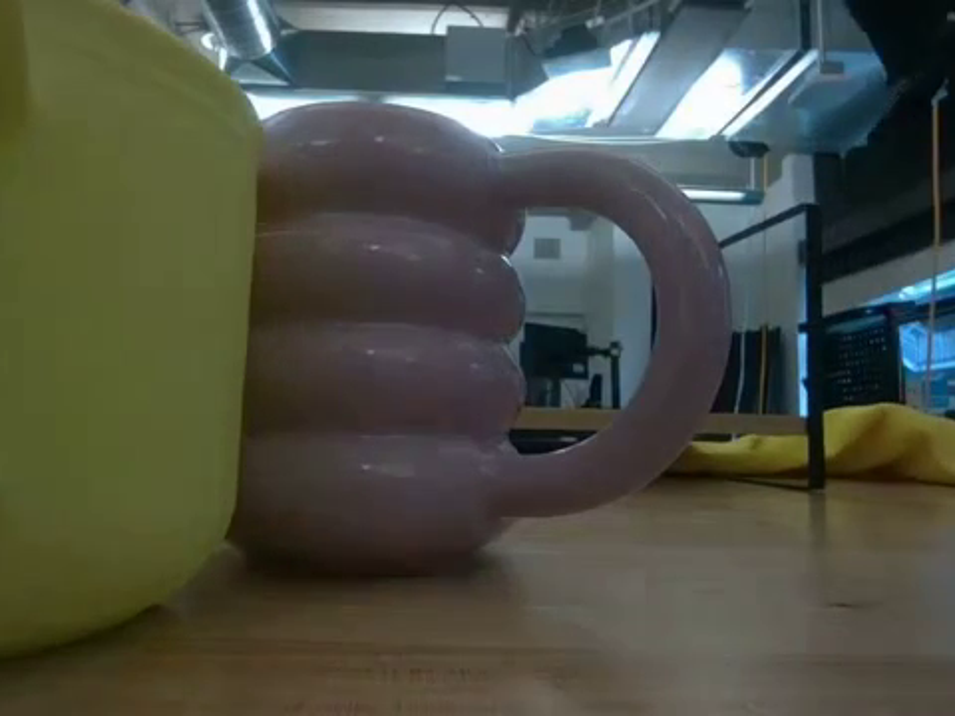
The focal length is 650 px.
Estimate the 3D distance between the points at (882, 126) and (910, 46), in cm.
5.8
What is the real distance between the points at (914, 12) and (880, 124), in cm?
7.1
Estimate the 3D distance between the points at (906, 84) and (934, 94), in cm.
4.5
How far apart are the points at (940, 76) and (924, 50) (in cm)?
2.7
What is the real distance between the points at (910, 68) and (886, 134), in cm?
4.6
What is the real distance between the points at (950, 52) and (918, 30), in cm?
2.4
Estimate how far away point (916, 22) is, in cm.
42.6
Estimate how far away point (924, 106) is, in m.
0.452
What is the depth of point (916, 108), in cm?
45.2
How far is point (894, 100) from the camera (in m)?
0.494
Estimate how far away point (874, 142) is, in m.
0.479
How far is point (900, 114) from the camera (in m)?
0.452
